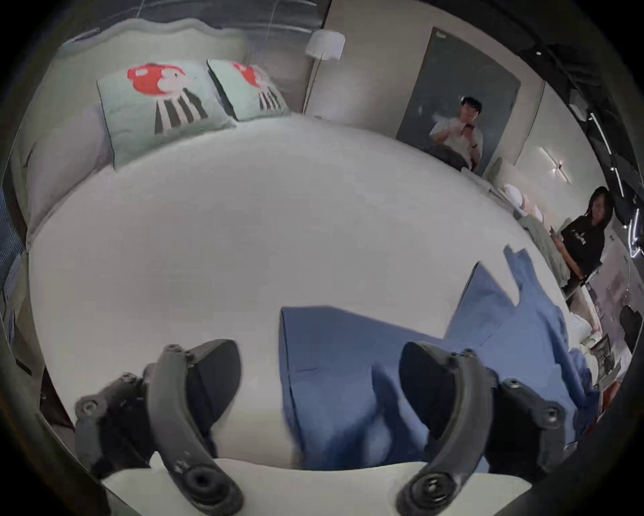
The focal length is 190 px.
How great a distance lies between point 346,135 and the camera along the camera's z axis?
26.26 inches

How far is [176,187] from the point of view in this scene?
0.697ft

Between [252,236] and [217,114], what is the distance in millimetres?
560

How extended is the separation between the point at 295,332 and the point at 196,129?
1.974 feet

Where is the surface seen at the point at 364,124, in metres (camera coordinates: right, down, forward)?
(0.565, -1.798, 2.139)

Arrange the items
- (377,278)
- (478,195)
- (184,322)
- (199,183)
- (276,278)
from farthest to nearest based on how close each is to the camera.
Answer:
1. (478,195)
2. (199,183)
3. (377,278)
4. (276,278)
5. (184,322)

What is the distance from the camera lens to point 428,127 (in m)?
1.911

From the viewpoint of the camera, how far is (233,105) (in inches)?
22.49

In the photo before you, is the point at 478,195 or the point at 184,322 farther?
the point at 478,195

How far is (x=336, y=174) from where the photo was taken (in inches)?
12.92

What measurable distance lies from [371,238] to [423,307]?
3.85 inches

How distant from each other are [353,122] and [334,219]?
265.5 centimetres

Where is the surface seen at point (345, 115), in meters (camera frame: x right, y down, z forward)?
(0.310, -1.925, 2.098)

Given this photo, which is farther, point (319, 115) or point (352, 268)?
point (319, 115)

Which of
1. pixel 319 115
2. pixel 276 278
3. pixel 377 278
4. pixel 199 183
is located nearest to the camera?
pixel 276 278

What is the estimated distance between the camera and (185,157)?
29.3 cm

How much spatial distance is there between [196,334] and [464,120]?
2.110 metres

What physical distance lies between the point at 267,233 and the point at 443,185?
0.581 m

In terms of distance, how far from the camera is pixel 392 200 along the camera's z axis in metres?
0.303

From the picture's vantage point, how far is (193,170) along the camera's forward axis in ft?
0.836

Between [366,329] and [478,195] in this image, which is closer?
[366,329]

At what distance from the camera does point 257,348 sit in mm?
111

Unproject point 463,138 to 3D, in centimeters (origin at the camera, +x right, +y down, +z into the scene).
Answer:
(118.9, -100.4, 111.1)
